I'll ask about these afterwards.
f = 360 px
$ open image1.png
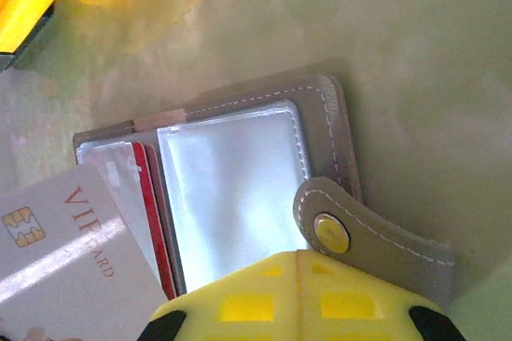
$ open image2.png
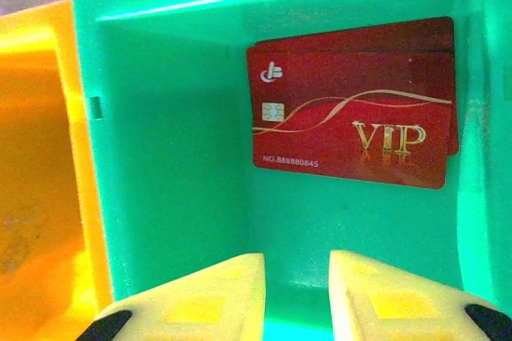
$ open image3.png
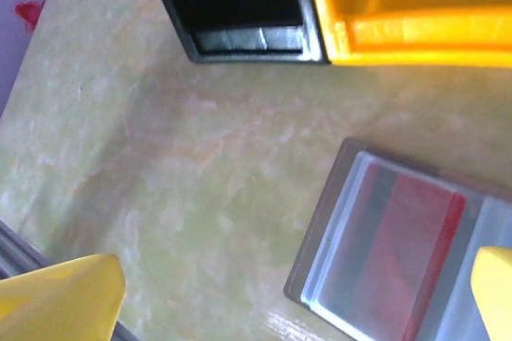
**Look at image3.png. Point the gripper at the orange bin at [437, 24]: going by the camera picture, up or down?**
Up.

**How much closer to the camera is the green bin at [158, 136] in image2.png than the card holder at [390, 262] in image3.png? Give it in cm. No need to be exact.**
7 centimeters.

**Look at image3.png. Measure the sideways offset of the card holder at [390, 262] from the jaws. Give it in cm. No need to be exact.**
5 centimeters to the right.

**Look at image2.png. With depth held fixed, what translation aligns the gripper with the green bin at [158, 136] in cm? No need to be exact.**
5 centimeters to the left, 2 centimeters up.

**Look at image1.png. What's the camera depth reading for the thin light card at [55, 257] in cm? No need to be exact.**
13 centimeters.

